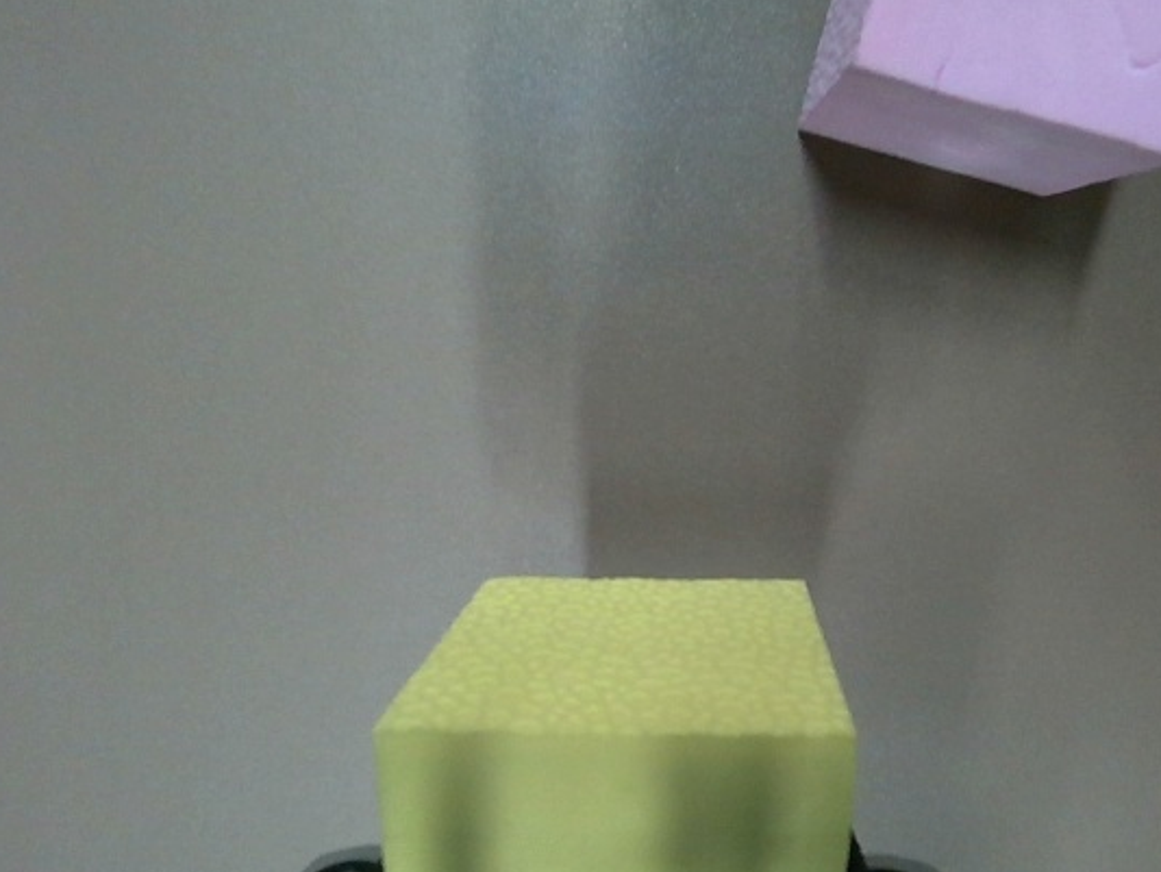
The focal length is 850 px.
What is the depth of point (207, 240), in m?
0.203
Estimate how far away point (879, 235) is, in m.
0.205
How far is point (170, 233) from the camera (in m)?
0.203
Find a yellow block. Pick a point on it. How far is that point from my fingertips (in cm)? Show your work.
Where the fingertips would meet: pixel (638, 832), depth ≈ 16.4 cm
Yellow block: pixel (614, 760), depth ≈ 10.4 cm
Forward = object depth - fingertip depth = 10.4 - 16.4 = -6.0 cm
Right of the fingertips ≈ 0.1 cm
Down from the fingertips ≈ -3.2 cm
Distance = sqrt(forward^2 + right^2 + down^2) = sqrt((-6.0)^2 + 0.1^2 + (-3.2)^2) = 6.8 cm
